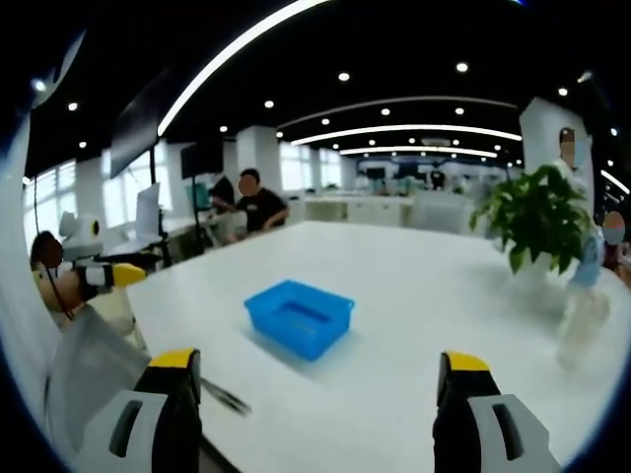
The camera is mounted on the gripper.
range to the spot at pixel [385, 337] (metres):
0.328
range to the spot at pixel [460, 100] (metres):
2.183
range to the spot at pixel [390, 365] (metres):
0.267
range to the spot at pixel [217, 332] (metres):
0.349
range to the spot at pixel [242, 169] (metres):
3.837
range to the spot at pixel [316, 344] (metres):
0.288
